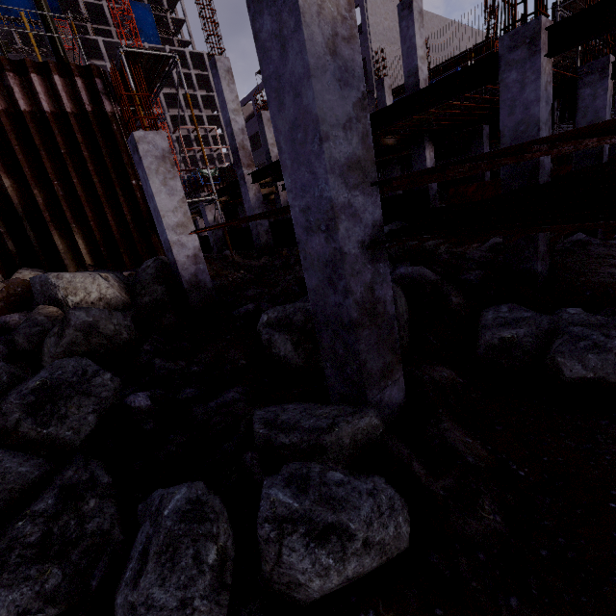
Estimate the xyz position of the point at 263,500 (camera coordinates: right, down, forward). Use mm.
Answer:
(-266, 1142, 1831)

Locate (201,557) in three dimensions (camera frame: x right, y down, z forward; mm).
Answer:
(-605, 1422, 1753)

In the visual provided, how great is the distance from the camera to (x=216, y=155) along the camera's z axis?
7038 centimetres

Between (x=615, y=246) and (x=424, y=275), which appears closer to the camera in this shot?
(x=424, y=275)

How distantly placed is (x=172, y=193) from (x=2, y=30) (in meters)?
75.1

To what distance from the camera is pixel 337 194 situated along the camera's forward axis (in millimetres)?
2553

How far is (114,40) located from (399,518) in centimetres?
8321

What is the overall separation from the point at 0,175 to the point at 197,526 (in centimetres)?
1073

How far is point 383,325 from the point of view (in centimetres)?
312

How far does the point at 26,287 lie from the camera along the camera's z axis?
7.28 m

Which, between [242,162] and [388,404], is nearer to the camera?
[388,404]

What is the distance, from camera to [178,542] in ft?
5.82

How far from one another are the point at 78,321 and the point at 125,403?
1.76 meters

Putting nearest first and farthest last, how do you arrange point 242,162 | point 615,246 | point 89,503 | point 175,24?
point 89,503, point 615,246, point 242,162, point 175,24

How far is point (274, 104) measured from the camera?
2662 mm

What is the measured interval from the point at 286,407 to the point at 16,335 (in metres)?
5.08

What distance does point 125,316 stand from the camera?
17.2 feet

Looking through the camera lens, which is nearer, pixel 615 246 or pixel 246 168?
pixel 615 246

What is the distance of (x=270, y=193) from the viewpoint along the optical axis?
67.4ft

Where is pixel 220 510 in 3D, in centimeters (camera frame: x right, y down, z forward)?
(-57, 132, 201)

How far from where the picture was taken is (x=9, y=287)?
7.12 metres

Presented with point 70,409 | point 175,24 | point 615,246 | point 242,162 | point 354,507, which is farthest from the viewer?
point 175,24

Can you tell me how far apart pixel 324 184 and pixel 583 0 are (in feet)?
55.7
